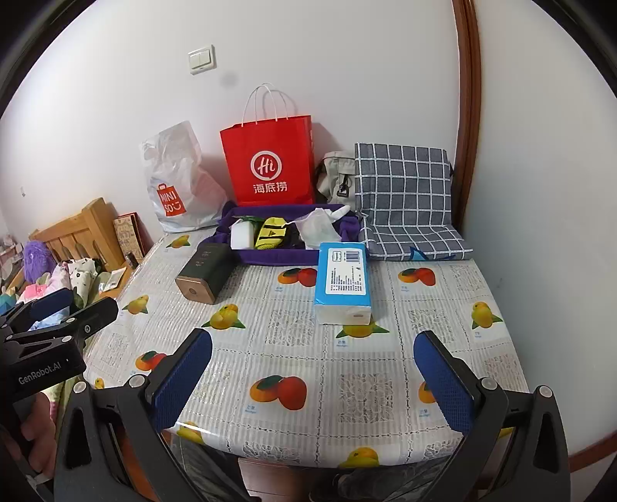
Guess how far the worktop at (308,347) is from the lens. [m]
Approximately 0.361 m
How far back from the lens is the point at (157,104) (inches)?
Approximately 21.4 in
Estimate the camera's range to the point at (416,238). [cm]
Approximately 52.6 cm
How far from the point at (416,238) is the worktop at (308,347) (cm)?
Approximately 35.7 cm
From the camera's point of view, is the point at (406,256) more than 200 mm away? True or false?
True
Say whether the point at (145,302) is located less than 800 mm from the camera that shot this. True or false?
True
